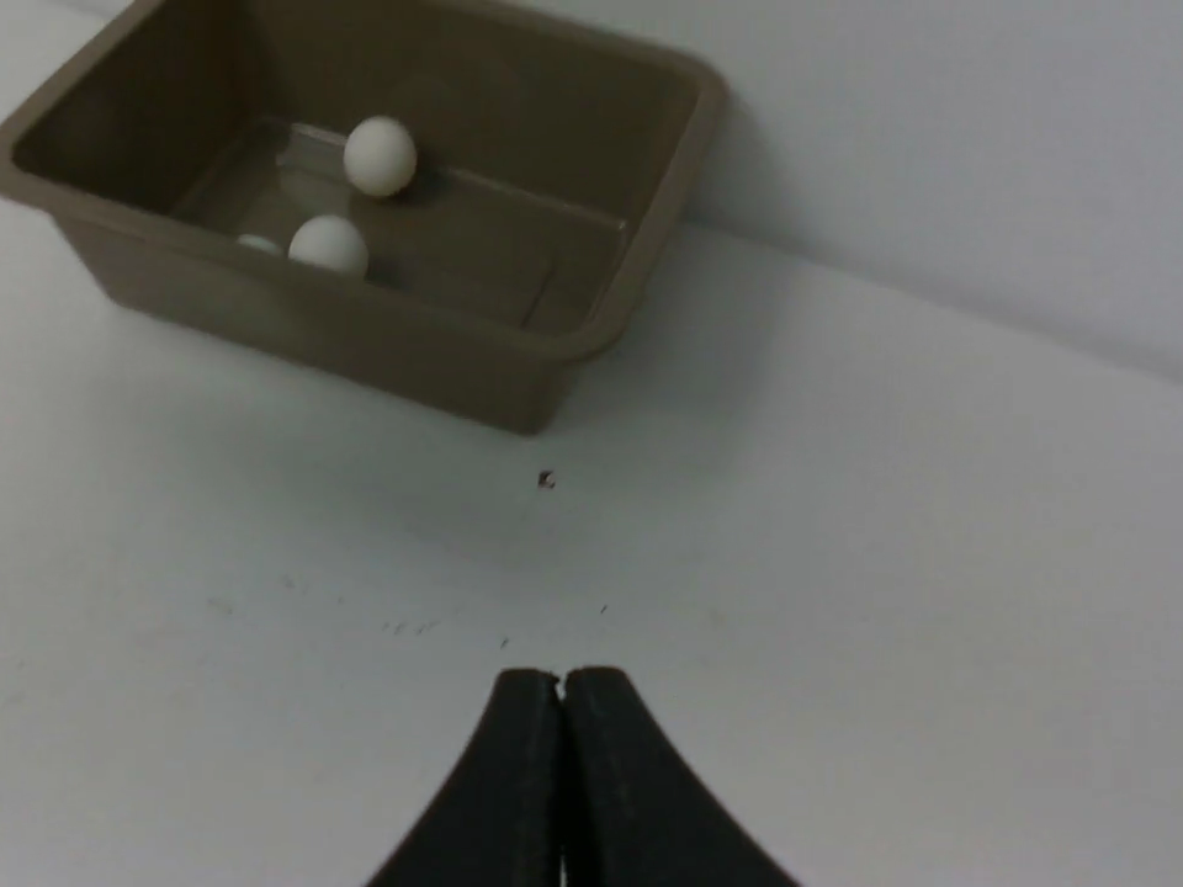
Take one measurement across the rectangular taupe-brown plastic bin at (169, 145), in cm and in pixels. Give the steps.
Physical size: about 30.7 cm
Edges: (60, 69), (655, 261)
Apparent size = sqrt((655 - 60)^2 + (261 - 69)^2) = 625 px
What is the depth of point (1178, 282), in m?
0.565
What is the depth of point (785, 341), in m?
0.595
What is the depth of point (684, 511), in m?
0.523
